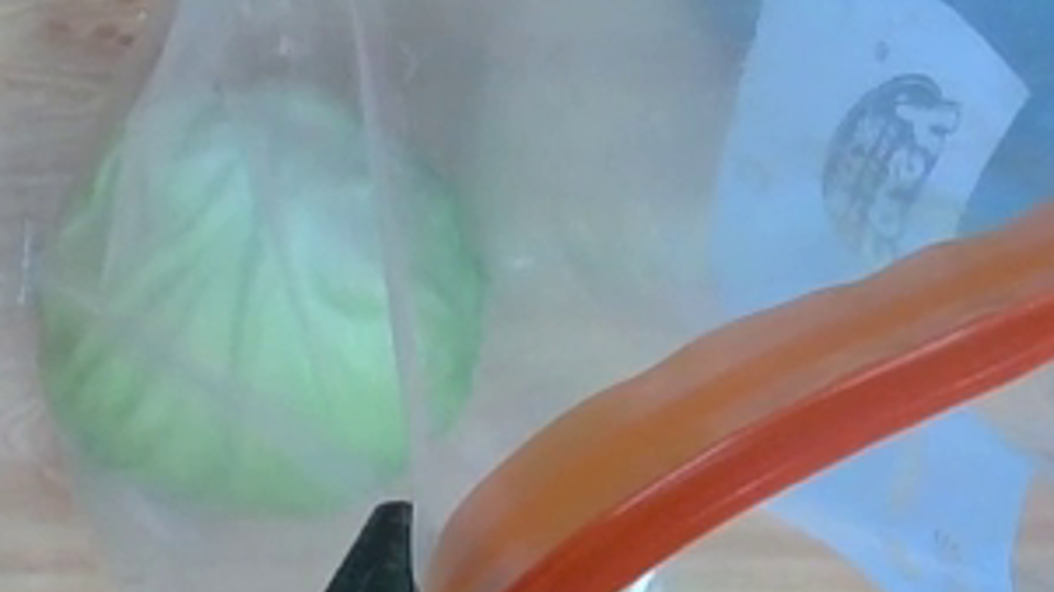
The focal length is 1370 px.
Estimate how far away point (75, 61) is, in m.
0.344
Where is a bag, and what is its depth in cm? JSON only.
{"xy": [653, 169], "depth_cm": 37.6}
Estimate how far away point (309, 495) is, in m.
0.363
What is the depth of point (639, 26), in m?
0.365
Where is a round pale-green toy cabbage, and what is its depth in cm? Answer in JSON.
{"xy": [218, 310], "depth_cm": 34.7}
